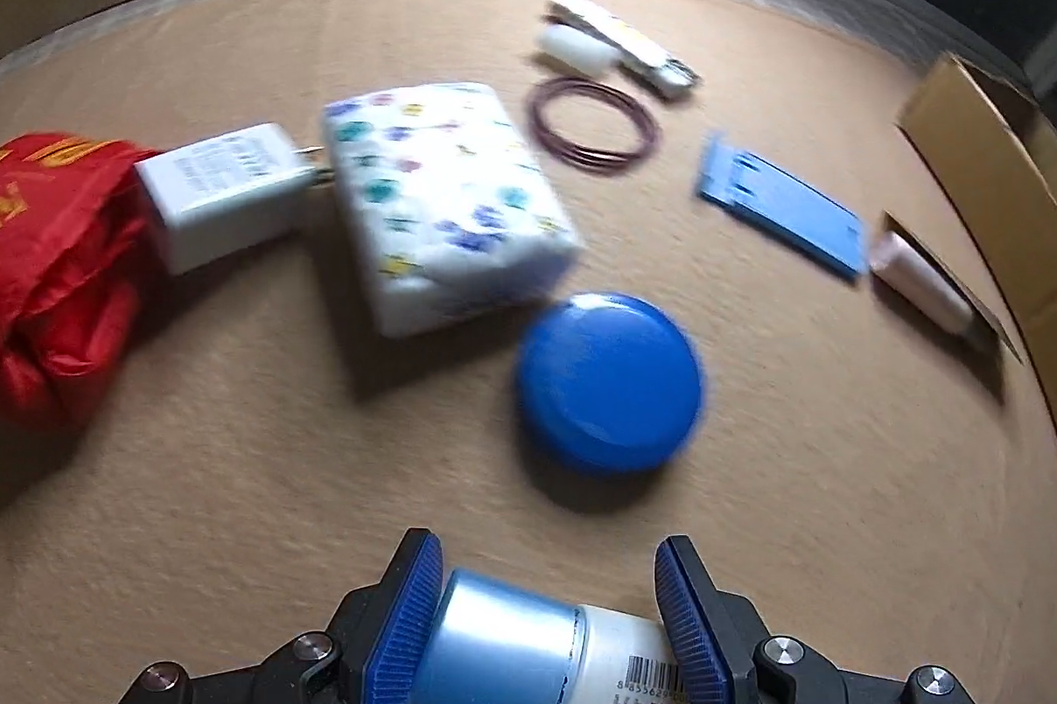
In a frame centered on the flower-print tissue pack at 450,200 with image x pointing right, is the x coordinate of the blue round lid at 609,393 positive or negative?

positive

If I poke the blue flat holder at 782,205 on its right side, will it slide toward the centre of the photo?

yes

Would the blue round lid at 609,393 have a bigger row number than the white charger at 222,205 in an image array where row 0 is the top?

yes

With scissors working down from the picture's top, which of the flower-print tissue pack at 450,200 or the blue round lid at 609,393 do they reach first?

the flower-print tissue pack

Which side edge of the image is the pink tube at 922,279 not nearer to than the light blue cap at 511,681, right or left?

left

Suppose a toss meant for the pink tube at 922,279 hit the white charger at 222,205 instead. Did it go wide to the left or right of the target, as seen by the camera?

left

